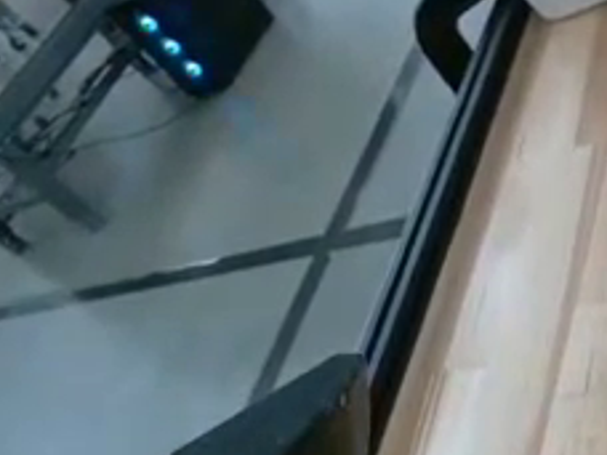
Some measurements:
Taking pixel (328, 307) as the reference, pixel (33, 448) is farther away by 0.55m.
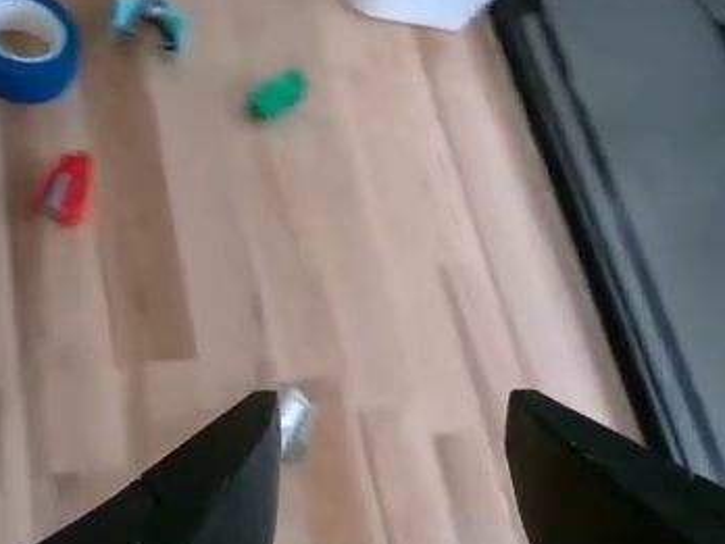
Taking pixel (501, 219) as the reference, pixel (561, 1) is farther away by 1.92m.
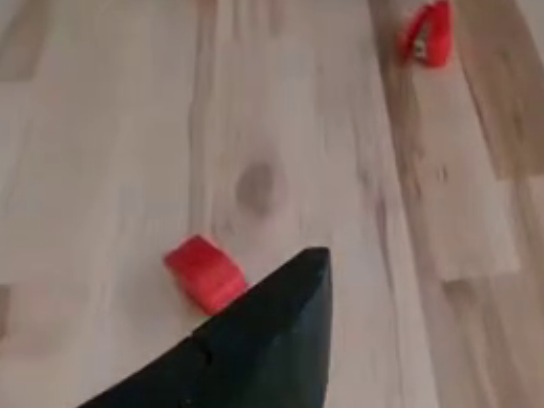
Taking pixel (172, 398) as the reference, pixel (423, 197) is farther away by 0.23m.
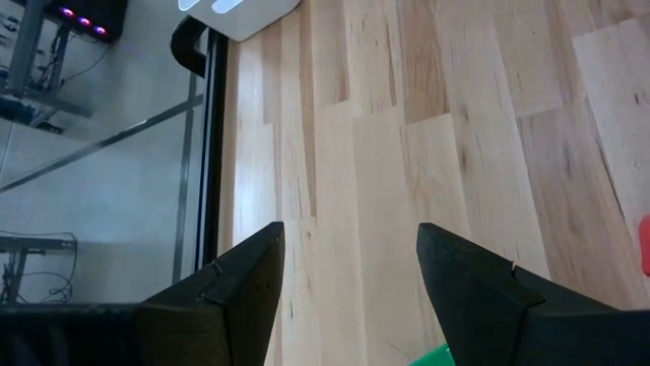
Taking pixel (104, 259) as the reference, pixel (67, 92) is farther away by 0.94m.
